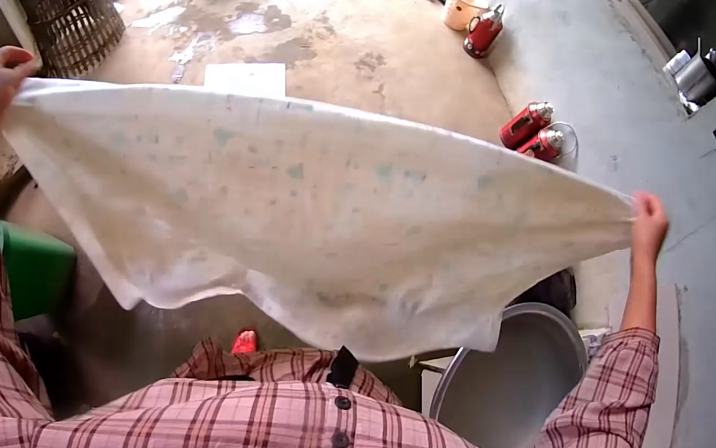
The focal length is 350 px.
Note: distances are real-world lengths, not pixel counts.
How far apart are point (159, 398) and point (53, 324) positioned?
1.46 metres

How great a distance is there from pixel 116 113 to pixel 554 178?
50.5 centimetres

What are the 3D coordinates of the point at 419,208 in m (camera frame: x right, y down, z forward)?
(0.072, -0.018, 0.401)

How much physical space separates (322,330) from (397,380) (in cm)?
87.6

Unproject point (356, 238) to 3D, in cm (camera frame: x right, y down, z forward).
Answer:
(-0.2, 1.8, 43.5)

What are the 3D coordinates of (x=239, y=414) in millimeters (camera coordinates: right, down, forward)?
(-73, 123, 189)

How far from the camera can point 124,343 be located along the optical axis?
1.16 m

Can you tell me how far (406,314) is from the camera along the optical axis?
664 millimetres

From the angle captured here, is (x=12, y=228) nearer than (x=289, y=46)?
Yes

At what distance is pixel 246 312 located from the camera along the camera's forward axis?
3.973 feet

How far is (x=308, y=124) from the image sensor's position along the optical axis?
322 millimetres

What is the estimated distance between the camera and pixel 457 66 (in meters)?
1.89

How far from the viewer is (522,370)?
3.693 feet

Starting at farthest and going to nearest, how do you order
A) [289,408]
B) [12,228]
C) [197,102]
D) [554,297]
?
[554,297], [12,228], [197,102], [289,408]

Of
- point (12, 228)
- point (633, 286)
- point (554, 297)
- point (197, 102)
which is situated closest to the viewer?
point (197, 102)

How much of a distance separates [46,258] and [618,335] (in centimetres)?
143.7

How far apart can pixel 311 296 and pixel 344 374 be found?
0.26m

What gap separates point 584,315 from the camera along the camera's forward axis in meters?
1.52

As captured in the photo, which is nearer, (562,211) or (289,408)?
(289,408)

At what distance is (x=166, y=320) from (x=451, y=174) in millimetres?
1212

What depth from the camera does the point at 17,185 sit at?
1.12m

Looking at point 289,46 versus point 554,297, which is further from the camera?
point 289,46

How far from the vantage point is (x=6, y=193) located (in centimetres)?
106.5
